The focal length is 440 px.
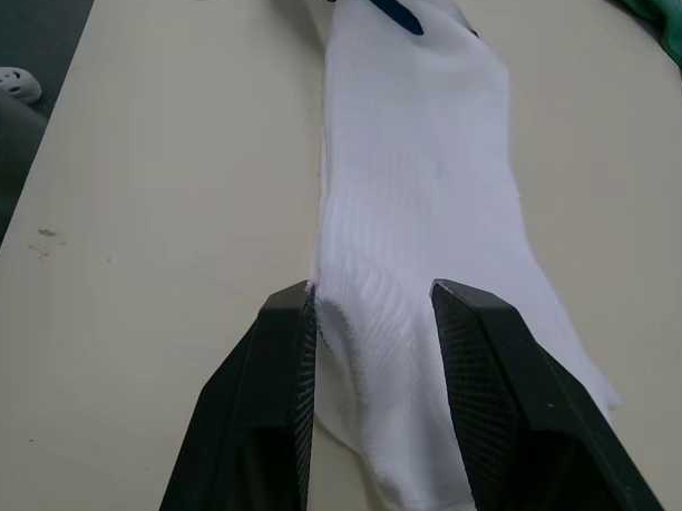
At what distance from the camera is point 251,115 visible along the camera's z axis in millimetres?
159

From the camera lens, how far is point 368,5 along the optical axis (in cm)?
18.5

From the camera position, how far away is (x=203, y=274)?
12.4 centimetres

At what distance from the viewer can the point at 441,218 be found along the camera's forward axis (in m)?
0.148

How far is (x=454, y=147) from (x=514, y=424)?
0.424ft

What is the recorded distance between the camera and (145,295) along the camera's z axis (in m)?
0.119

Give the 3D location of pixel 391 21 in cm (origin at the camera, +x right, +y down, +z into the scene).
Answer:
(2.2, -10.1, 18.5)

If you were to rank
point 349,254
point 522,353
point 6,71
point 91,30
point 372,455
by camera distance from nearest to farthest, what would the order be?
point 522,353 < point 372,455 < point 349,254 < point 91,30 < point 6,71

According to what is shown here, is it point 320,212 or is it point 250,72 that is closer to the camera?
point 320,212

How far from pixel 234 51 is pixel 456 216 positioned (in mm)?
110

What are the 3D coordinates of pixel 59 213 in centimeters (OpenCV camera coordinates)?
(-8.1, -1.2, 12.3)

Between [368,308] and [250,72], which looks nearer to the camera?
[368,308]

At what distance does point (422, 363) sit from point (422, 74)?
5.01 inches

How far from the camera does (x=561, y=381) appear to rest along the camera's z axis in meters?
0.063

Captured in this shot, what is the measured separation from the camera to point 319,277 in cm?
11.4

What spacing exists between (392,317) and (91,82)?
0.130 metres

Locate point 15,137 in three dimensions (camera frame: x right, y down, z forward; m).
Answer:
(-0.201, -0.073, 0.264)

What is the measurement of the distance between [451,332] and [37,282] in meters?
0.105

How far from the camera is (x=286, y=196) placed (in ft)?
0.474

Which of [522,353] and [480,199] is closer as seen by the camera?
[522,353]

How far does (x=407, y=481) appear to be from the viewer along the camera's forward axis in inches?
3.81

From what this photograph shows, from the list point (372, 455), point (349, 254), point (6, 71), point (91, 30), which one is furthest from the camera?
point (6, 71)
